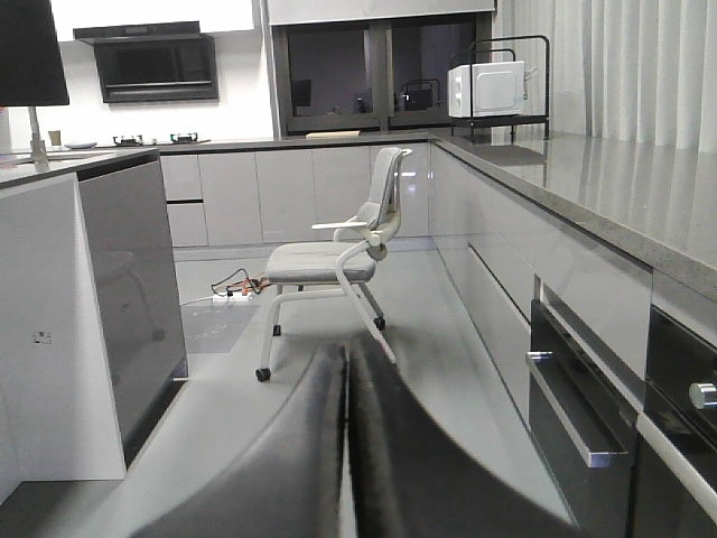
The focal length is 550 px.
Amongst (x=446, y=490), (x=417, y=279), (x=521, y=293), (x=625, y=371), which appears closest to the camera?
(x=446, y=490)

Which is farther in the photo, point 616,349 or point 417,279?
point 417,279

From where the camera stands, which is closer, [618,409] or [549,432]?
[618,409]

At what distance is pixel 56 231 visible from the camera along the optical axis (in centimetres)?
146.8

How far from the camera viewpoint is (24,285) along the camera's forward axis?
4.955 ft

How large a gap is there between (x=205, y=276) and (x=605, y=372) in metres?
2.902

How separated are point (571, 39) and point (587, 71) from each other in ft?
0.903

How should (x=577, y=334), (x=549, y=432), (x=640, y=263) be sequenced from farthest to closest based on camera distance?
(x=549, y=432) > (x=577, y=334) > (x=640, y=263)

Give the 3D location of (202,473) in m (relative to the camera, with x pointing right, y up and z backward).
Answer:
(-0.421, -0.673, -1.642)

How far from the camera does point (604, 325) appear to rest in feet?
3.254

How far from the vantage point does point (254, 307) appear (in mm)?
2976

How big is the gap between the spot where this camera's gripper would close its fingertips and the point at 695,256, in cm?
71.9

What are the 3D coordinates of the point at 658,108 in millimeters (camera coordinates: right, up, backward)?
(1119, 489, -2001)

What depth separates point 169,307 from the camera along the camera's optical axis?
208.8cm

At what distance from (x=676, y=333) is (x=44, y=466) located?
5.582ft

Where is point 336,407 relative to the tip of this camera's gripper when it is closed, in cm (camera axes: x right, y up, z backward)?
(-0.2, 0.4, 3.0)

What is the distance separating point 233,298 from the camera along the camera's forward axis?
3.112 metres

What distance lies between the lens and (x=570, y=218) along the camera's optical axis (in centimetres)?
109.1

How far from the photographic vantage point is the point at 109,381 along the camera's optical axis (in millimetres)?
1587

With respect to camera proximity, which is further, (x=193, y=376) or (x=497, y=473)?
(x=193, y=376)

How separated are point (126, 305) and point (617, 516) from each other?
139.9 centimetres

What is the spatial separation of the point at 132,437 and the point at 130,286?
47.6 cm

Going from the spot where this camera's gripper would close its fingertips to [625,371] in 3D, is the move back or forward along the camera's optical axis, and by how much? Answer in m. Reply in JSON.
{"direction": "forward", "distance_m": 0.796}

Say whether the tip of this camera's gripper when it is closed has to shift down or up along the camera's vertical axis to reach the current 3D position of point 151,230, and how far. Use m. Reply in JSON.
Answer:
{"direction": "up", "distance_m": 0.080}

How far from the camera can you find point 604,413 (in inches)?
40.46

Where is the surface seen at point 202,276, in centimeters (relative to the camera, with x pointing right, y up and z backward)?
(-92.7, -20.5, -359.2)

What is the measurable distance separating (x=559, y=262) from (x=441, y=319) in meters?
1.505
